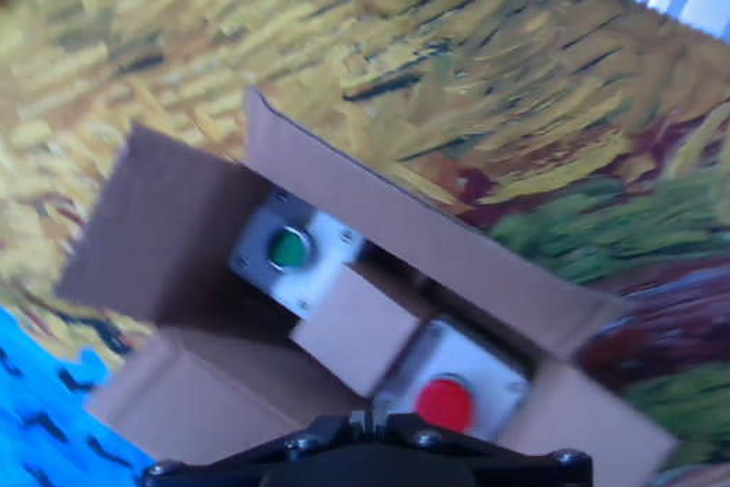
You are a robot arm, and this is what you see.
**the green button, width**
Close to 27 mm.

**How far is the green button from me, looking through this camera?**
Roughly 401 mm.

